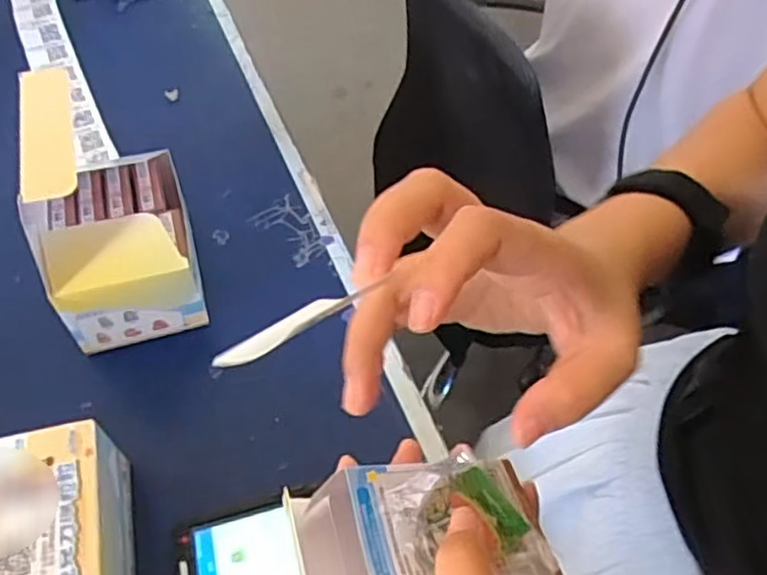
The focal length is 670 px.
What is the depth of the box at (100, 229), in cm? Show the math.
Edges: (58, 68), (129, 346)
True size ≈ 22.8 cm
Size in pixels = √((129 - 58)² + (346 - 68)²) = 287 px
Depth = focal length × true size / size in pixels = 670 × 22.8 / 287 = 53.2 cm
